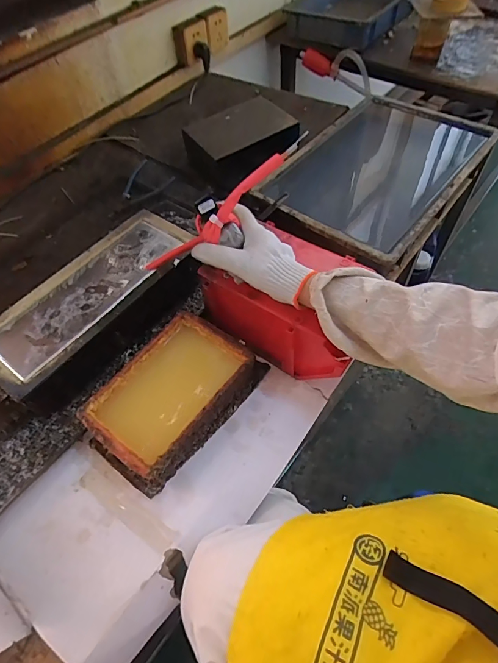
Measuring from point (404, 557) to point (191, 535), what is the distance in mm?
233

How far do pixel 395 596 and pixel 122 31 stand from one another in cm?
123.7

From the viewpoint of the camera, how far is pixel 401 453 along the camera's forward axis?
4.212 feet

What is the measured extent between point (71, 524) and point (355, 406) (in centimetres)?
104.6

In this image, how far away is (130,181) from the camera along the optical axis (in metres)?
0.82

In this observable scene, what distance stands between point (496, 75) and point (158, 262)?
1.17 meters

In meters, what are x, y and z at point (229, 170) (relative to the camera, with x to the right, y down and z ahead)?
(-0.039, -0.328, 0.802)

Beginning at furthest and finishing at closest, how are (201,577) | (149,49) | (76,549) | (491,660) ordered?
(149,49) > (76,549) > (201,577) > (491,660)

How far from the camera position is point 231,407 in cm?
53.9

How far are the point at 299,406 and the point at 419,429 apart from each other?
3.040 feet

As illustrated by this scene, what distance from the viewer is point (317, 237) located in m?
0.67

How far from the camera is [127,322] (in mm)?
568

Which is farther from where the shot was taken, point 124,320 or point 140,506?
point 124,320

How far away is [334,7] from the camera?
178.0 cm

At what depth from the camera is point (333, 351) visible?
1.533ft

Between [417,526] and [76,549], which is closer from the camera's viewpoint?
[417,526]

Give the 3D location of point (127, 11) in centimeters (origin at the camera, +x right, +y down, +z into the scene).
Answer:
(-29.6, -78.2, 96.4)

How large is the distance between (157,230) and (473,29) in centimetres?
139.4

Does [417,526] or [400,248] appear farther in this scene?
[400,248]

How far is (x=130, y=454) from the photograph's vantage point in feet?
1.49

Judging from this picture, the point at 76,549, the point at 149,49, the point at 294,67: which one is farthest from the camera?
the point at 294,67

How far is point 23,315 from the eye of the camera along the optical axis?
55.8cm

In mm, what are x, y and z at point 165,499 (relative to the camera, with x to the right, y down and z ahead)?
(-102, 206, 481)
